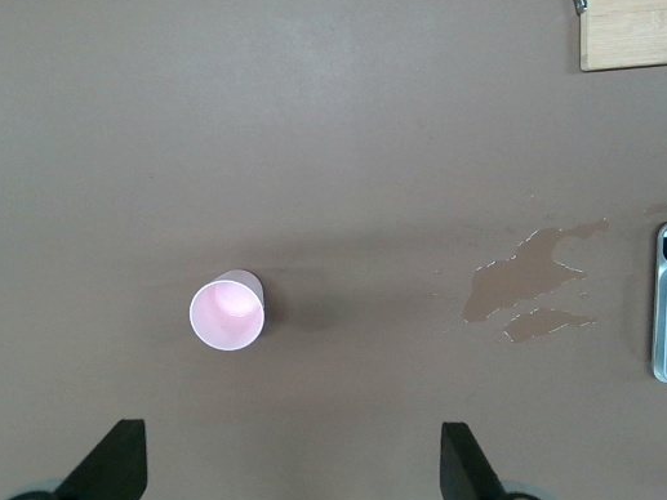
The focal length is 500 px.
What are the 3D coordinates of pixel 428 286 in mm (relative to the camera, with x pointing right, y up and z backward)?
(114, -44, -600)

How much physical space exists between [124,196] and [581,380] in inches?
23.61

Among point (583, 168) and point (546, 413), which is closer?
point (583, 168)

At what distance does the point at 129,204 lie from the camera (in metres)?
0.565

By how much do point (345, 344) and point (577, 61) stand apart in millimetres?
417

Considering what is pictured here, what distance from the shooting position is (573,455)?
2.158 feet

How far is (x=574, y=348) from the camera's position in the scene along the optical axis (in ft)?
2.049

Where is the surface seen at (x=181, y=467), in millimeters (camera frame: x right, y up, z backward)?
(-196, -280, -641)

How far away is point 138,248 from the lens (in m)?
0.577

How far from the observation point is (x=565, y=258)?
1.961ft

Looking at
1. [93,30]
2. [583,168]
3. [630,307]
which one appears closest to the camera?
[93,30]

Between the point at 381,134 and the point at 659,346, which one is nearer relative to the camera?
the point at 381,134

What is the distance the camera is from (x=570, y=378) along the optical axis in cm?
63.3

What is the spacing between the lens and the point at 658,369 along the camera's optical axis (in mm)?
610

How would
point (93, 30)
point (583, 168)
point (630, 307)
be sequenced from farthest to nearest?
1. point (630, 307)
2. point (583, 168)
3. point (93, 30)

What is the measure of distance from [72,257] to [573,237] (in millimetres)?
588

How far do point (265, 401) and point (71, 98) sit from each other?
0.417 meters

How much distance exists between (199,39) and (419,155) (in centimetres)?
27.1

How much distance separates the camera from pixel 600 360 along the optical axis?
629 mm

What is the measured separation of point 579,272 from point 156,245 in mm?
503

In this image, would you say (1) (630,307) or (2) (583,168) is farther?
(1) (630,307)

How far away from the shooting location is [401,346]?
0.615 meters

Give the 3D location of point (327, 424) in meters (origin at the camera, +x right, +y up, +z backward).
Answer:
(-0.008, -0.221, -0.635)
